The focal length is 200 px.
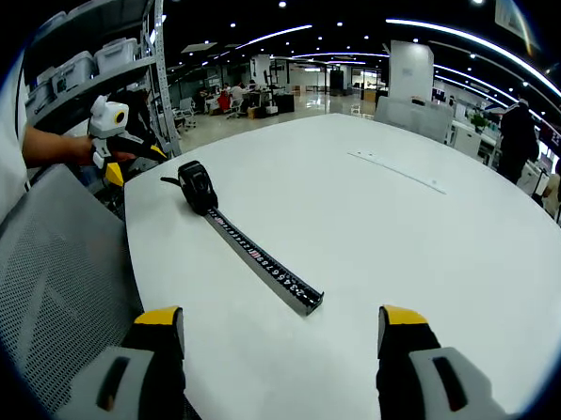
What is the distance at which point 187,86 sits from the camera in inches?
188.80

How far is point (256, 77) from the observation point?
5222 millimetres

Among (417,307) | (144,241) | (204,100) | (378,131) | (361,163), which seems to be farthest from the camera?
(204,100)

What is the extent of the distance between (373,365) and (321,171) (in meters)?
0.388

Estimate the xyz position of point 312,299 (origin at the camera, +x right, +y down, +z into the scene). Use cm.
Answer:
(3.2, 9.1, 18.7)

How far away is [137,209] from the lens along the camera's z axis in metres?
0.374

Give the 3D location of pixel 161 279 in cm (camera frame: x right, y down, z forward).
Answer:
(-16.4, 9.4, 22.7)

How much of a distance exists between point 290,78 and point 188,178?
21.093 feet

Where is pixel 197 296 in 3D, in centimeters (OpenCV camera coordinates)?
(-10.1, 10.3, 20.9)

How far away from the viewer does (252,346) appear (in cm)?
16.2

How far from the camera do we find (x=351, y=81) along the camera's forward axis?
16.824 feet

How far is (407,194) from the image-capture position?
357 millimetres

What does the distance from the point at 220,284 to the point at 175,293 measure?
6.3 centimetres

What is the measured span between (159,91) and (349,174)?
1036 millimetres

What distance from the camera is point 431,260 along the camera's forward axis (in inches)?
8.70

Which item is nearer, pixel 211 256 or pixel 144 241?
pixel 211 256

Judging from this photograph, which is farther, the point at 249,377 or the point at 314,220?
the point at 314,220

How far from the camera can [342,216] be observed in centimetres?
31.1

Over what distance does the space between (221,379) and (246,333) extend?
0.058 meters

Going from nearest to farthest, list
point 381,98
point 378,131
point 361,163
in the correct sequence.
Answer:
point 361,163 < point 378,131 < point 381,98

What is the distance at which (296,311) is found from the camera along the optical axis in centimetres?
19.2

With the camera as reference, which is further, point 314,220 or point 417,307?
point 314,220

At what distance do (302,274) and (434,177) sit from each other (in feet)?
1.528
